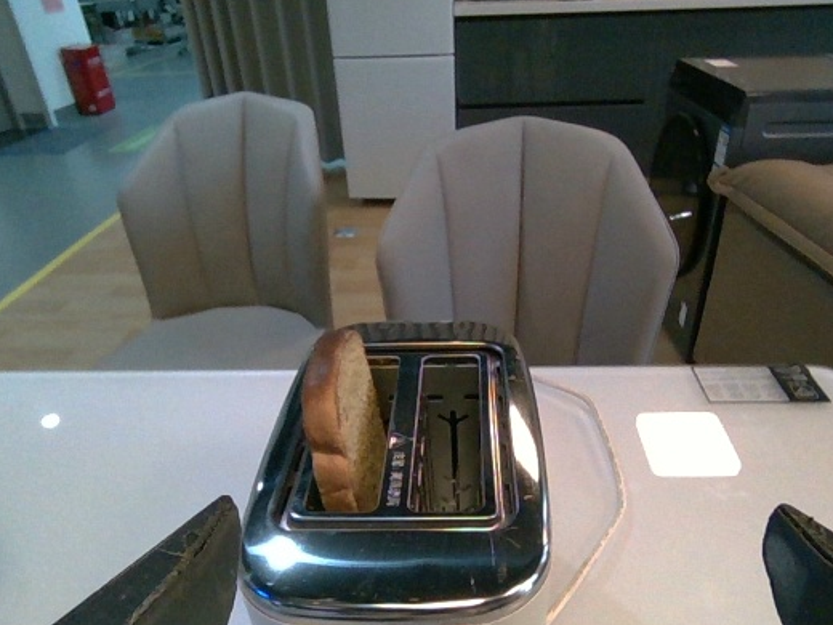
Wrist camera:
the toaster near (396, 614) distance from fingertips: 18.6 cm
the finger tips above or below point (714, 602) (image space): above
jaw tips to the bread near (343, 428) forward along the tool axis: 19.6 cm
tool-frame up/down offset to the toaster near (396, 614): down 14.9 cm
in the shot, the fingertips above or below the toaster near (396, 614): above
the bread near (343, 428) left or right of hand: left
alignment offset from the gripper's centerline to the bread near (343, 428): left 6.3 cm; down 11.6 cm
